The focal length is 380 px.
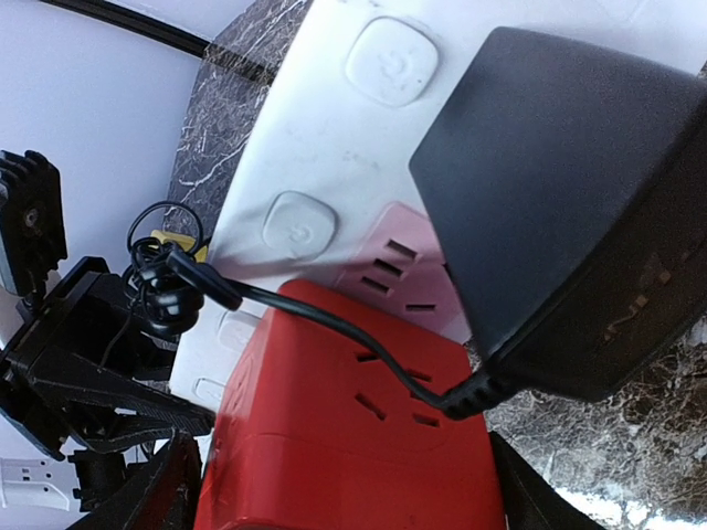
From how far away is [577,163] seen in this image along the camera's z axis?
29 millimetres

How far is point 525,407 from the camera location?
16.3 cm

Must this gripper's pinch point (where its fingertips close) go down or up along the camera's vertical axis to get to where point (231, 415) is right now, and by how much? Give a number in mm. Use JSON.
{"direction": "up", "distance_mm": 17}

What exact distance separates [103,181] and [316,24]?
2.153 ft

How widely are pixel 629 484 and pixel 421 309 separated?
0.142 metres

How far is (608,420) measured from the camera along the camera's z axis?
0.133 meters

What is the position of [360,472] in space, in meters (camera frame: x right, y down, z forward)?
(0.003, 0.036, 0.059)

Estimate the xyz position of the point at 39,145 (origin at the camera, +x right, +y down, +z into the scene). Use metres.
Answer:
(-0.511, -0.203, 0.472)

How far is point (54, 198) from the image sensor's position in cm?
11.7

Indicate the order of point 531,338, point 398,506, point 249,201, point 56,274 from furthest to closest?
point 56,274
point 249,201
point 398,506
point 531,338

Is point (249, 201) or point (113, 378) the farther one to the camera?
point (113, 378)

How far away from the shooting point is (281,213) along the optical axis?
0.084 meters

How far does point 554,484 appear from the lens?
0.143 m

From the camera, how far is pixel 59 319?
14.0 centimetres

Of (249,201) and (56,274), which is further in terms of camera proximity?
(56,274)

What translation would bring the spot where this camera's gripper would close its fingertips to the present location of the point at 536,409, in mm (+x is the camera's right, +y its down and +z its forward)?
(94, 18, 66)

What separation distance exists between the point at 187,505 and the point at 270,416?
0.171 ft

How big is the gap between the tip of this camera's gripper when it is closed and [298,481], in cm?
4.5

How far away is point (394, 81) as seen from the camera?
66 mm

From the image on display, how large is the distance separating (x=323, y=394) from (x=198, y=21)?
771 millimetres

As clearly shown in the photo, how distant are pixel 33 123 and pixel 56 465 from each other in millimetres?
532

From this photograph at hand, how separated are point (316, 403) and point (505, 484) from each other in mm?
49

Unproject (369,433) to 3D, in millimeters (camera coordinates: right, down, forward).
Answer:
(5, 31, 66)

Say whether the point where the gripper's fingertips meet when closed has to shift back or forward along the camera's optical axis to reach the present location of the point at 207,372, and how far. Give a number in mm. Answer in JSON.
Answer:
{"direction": "forward", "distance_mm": 32}

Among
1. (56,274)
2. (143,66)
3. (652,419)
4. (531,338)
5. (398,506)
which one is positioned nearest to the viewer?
(531,338)

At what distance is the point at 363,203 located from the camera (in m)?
0.082

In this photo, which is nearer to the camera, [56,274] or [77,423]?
[77,423]
